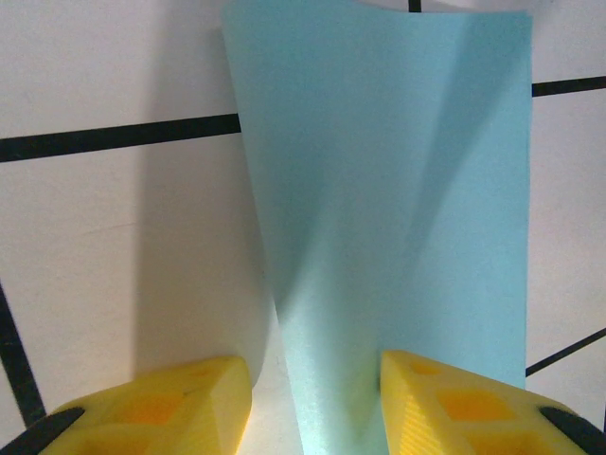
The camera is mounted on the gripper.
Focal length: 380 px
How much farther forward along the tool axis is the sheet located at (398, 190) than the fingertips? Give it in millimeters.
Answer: 24 mm
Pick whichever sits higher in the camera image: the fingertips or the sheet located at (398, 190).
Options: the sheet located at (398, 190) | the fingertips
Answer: the sheet located at (398, 190)
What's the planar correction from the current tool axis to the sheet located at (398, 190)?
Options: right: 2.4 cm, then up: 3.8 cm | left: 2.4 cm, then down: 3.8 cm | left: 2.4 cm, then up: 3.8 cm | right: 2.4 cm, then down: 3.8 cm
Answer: right: 2.4 cm, then up: 3.8 cm
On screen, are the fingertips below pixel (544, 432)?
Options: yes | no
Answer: no
